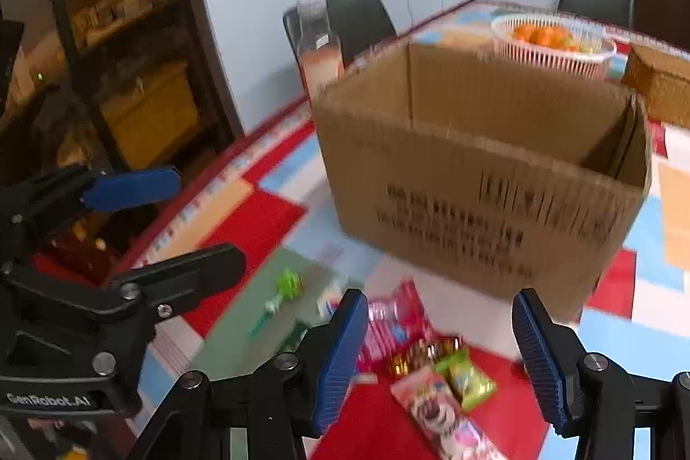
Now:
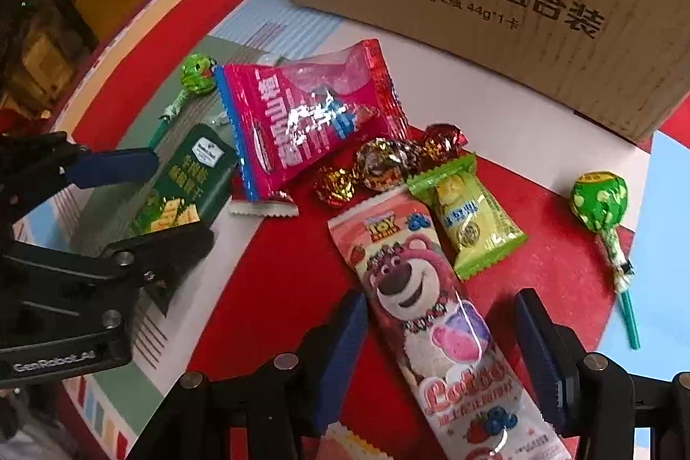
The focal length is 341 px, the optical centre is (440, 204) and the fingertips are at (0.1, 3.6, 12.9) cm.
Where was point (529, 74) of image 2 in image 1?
[500, 293]
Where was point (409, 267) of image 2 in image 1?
[438, 407]
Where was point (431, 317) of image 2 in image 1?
[452, 429]
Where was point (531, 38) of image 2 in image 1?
[499, 279]
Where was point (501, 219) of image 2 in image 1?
[484, 380]
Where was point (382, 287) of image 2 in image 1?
[426, 417]
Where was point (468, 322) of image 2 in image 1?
[471, 429]
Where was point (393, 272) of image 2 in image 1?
[431, 409]
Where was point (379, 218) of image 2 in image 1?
[419, 384]
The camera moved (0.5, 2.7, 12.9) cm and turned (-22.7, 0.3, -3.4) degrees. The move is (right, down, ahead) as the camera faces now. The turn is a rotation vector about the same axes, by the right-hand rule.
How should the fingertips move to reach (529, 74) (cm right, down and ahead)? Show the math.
Match in image 1: (500, 293)
Lens distortion: too large to triangulate
Depth by eye ≈ 14.7 cm
Right of the camera ≈ 4.2 cm
Down from the camera ≈ -6.1 cm
From the fingertips = (right, down, depth) - fingertips = (4.2, -6.1, 14.7) - (0.1, 3.6, 12.9) = (4.1, -9.7, 1.8) cm
Would closing now pinch that exact spot? no
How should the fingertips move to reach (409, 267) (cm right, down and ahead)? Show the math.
Match in image 1: (438, 407)
Lens distortion: too large to triangulate
Depth by eye ≈ 11.8 cm
Right of the camera = (x - centre x) · depth / focal length = (409 - 440) · 11.8 / 341 = -1.1 cm
Down from the camera = (y - centre y) · depth / focal length = (267 - 204) · 11.8 / 341 = 2.2 cm
From the fingertips = (right, down, depth) - fingertips = (-1.1, 2.2, 11.8) - (0.1, 3.6, 12.9) = (-1.2, -1.4, -1.1) cm
Would closing now pinch that exact spot? maybe
